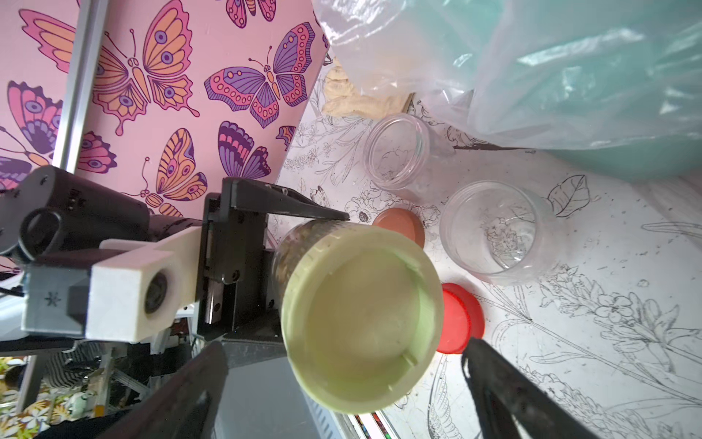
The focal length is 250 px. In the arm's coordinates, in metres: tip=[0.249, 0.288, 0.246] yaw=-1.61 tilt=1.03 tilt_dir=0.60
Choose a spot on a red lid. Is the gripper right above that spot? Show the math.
Red lid: pixel (464, 321)
Where the gripper would land: (416, 340)
Error right in the picture ≈ -0.033 m, ignoring height (the point only appears right of the landing spot because of the viewpoint)
Error up in the picture ≈ -0.001 m
Picture right, in the arm's axes = (cos(yaw), sin(yaw)) = (cos(-1.61), sin(-1.61)) = (-0.039, -0.999)
Picture up, in the arm's axes = (-sin(yaw), cos(yaw)) = (0.999, -0.039)
Move = error right × picture right + error up × picture up = -0.033 × (-0.039, -0.999) + (-0.001) × (0.999, -0.039) = (0.000, 0.033) m
Goal = tip + move = (0.249, 0.288) + (0.000, 0.033) = (0.249, 0.321) m
Length of the move = √(0.000² + 0.033²) = 0.033 m
Lined up (within 0.02 m)? 0.033 ≥ 0.02, so no
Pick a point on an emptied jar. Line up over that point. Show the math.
Emptied jar: pixel (408, 159)
Where the gripper would land: (416, 340)
Error right in the picture ≈ -0.043 m
Error up in the picture ≈ 0.148 m
Picture right, in the arm's axes = (cos(yaw), sin(yaw)) = (cos(-1.61), sin(-1.61)) = (-0.039, -0.999)
Picture up, in the arm's axes = (-sin(yaw), cos(yaw)) = (0.999, -0.039)
Move = error right × picture right + error up × picture up = -0.043 × (-0.039, -0.999) + 0.148 × (0.999, -0.039) = (0.150, 0.037) m
Goal = tip + move = (0.249, 0.288) + (0.150, 0.037) = (0.399, 0.325) m
Length of the move = √(0.150² + 0.037²) = 0.154 m
Lined up to begin with (within 0.02 m)? 0.154 ≥ 0.02, so no
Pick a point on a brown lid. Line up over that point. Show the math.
Brown lid: pixel (398, 220)
Where the gripper would land: (416, 340)
Error right in the picture ≈ -0.112 m
Error up in the picture ≈ 0.118 m
Picture right, in the arm's axes = (cos(yaw), sin(yaw)) = (cos(-1.61), sin(-1.61)) = (-0.039, -0.999)
Picture up, in the arm's axes = (-sin(yaw), cos(yaw)) = (0.999, -0.039)
Move = error right × picture right + error up × picture up = -0.112 × (-0.039, -0.999) + 0.118 × (0.999, -0.039) = (0.122, 0.107) m
Goal = tip + move = (0.249, 0.288) + (0.122, 0.107) = (0.371, 0.395) m
Length of the move = √(0.122² + 0.107²) = 0.162 m
Lined up to begin with (within 0.02 m)? 0.162 ≥ 0.02, so no
